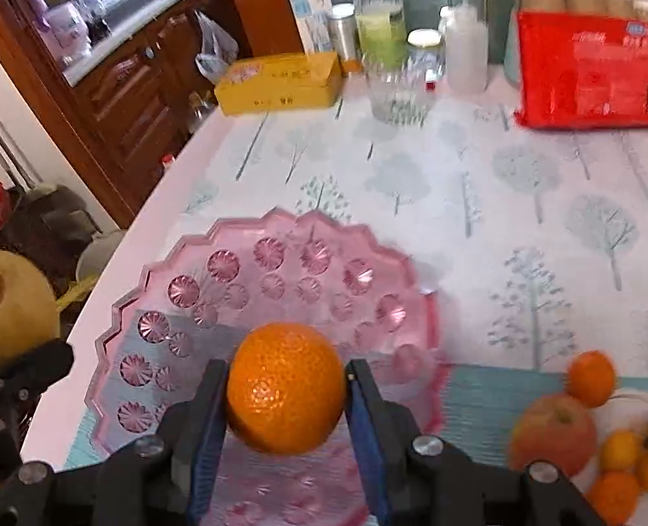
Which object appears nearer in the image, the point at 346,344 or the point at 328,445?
the point at 328,445

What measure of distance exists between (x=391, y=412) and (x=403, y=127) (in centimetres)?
46.2

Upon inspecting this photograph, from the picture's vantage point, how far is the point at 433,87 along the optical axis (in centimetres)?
53.5

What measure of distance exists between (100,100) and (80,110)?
166 millimetres

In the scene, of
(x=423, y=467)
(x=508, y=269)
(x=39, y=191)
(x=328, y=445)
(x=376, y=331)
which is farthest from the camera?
(x=39, y=191)

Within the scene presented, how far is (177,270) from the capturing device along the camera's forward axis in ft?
1.118

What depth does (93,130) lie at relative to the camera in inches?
40.84

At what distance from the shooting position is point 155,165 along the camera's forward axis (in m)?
1.425

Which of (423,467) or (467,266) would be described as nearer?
(423,467)

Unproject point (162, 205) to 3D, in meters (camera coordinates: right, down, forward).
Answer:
(-0.210, -0.075, 0.485)

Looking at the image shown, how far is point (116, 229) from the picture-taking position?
131.6 centimetres

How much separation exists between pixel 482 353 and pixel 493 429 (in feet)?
0.211

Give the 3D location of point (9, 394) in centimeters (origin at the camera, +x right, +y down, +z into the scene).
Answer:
(-11.5, 4.9, 10.7)

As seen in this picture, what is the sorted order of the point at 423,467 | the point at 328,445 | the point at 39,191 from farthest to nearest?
the point at 39,191, the point at 328,445, the point at 423,467

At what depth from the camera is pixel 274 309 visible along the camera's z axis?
0.349 metres

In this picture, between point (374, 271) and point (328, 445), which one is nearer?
point (328, 445)

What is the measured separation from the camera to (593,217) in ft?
1.180

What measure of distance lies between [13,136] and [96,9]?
55.1 cm

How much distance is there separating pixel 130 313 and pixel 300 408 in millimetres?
276

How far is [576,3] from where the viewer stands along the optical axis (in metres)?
0.336

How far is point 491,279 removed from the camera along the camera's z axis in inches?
13.49

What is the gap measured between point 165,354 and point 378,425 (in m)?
0.286

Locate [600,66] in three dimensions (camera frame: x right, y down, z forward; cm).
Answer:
(35.4, -24.4, 36.4)
